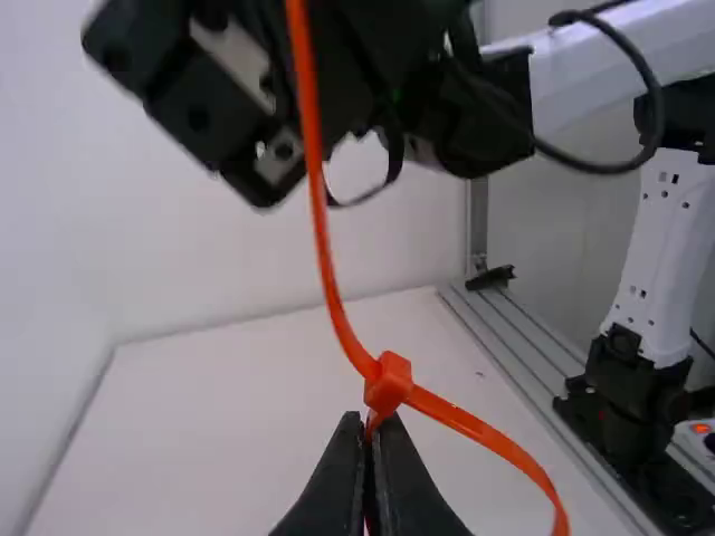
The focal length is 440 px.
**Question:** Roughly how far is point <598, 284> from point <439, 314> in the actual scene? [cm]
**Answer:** 52.9 centimeters

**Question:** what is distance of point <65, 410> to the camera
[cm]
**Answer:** 67.6 centimeters

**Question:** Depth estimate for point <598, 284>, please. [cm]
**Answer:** 114.1 centimeters

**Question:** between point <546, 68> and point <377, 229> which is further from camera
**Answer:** point <377, 229>

